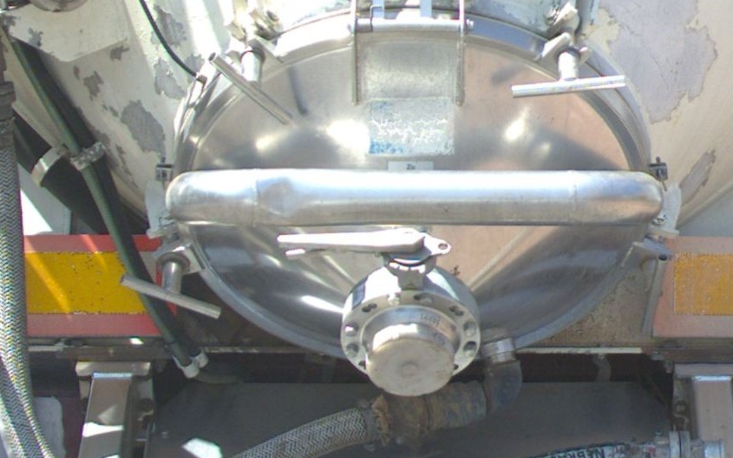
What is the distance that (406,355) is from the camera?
16.3 ft

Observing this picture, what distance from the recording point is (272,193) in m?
5.28

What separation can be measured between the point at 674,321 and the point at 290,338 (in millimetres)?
744

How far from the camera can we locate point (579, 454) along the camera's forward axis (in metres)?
5.75

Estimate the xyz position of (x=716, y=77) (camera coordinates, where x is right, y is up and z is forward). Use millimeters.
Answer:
(619, 267, 5244)

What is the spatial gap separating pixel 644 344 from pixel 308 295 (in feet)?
2.24

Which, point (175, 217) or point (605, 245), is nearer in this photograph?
point (605, 245)

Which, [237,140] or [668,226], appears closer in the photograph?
[668,226]

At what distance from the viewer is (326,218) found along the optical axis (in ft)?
15.6

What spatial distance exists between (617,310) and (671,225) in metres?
0.23

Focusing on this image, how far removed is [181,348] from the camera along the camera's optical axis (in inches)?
220

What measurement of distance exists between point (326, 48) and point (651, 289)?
0.81 m

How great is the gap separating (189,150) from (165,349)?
19.1 inches

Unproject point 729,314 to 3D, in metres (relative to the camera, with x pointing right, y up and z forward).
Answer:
(0.69, -0.16, 5.65)

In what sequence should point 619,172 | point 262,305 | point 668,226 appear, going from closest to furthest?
point 668,226 < point 619,172 < point 262,305

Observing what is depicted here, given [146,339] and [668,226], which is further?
[146,339]

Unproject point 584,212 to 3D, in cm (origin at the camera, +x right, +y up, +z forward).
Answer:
(35, 3, 483)

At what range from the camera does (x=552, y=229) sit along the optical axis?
494 centimetres

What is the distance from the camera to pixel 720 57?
206 inches

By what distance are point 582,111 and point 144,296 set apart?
124cm

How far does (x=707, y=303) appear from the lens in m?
5.65

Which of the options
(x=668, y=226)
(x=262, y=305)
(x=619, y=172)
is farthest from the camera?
(x=262, y=305)

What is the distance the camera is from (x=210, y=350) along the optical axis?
5.70 m
